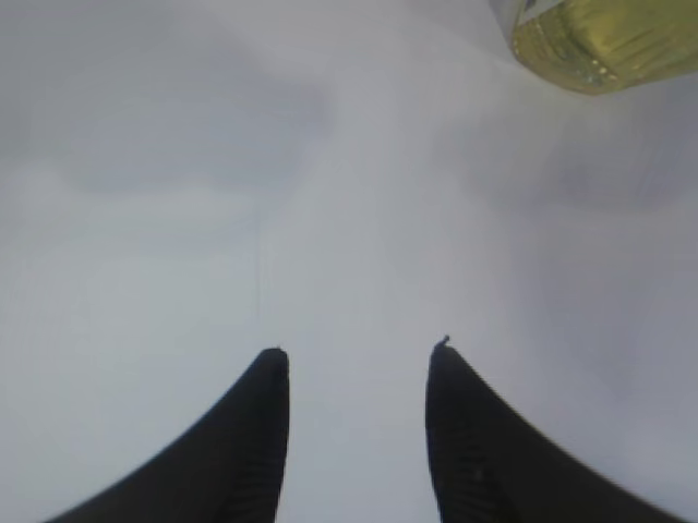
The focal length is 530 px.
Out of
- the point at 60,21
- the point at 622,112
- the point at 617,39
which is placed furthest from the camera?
the point at 622,112

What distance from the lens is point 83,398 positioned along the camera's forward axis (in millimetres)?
267

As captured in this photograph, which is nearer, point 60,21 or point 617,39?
point 617,39

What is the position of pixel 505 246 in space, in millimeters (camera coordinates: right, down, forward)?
(79, 1, 272)

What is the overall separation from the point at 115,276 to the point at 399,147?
150 millimetres

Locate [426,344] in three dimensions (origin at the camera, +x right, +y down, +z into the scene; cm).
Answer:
(4.0, 5.2, 27.6)

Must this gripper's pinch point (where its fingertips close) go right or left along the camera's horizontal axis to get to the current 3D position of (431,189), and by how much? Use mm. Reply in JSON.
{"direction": "right", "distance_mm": 38}

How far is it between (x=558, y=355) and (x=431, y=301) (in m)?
0.07

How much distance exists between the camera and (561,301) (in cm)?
27.9

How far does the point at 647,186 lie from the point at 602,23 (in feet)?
0.36

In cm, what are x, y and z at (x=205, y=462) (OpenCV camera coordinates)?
(-2.0, 3.0, 7.5)

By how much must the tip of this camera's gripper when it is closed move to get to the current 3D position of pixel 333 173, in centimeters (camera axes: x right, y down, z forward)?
(-1.0, -6.6, 13.9)

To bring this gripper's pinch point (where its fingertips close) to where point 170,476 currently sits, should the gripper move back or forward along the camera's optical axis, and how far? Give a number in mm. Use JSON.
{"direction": "back", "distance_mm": 49}

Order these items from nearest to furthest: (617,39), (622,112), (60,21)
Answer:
1. (617,39)
2. (60,21)
3. (622,112)

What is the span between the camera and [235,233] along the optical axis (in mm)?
260

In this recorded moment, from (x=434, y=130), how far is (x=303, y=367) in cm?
13.5

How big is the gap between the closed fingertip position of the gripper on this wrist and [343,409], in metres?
0.17

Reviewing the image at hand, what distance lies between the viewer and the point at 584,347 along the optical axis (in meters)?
0.28

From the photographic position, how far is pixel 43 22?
0.24 m

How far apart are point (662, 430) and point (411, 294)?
159 millimetres

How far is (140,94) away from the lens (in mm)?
247

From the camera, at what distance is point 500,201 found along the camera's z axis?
26.8 centimetres

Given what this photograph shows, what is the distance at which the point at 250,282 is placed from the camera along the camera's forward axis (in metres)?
0.27

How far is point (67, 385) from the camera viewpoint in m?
0.27

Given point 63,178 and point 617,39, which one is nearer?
point 617,39

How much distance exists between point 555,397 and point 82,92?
0.28 meters
